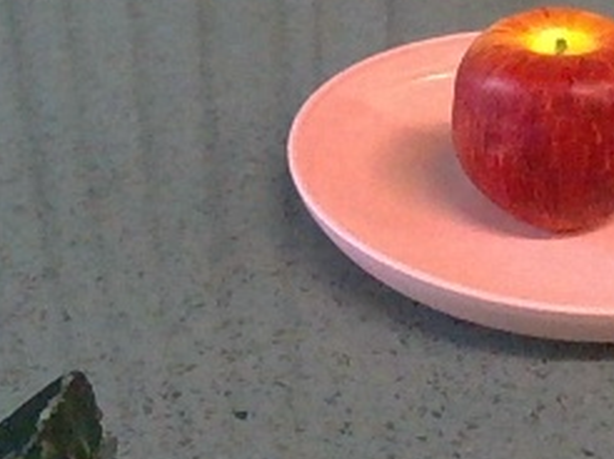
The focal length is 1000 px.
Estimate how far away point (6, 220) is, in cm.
35.0
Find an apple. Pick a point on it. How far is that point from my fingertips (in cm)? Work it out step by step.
Where the fingertips would meet: at (498, 387), depth ≈ 10.2 cm
Apple: at (565, 88), depth ≈ 29.8 cm
Forward = object depth - fingertip depth = 29.8 - 10.2 = 19.6 cm
Right of the fingertips ≈ 3.7 cm
Down from the fingertips ≈ -4.8 cm
Distance = √(forward² + right² + down²) = √(19.6² + 3.7² + (-4.8)²) = 20.5 cm
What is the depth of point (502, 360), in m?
0.286
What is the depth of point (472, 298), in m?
0.271
